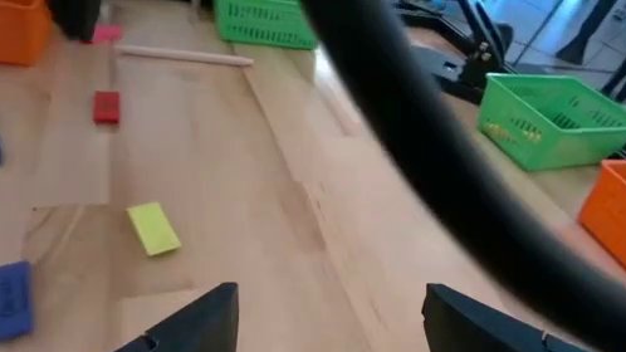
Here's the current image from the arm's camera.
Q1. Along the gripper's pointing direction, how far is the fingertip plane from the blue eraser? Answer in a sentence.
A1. The blue eraser lies ahead of the gripper tips, along the gripper axis, by 9.5cm.

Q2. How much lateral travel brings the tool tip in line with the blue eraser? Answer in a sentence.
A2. Relative to the jaws, the side-to-side position of the blue eraser is 16.5cm to the left.

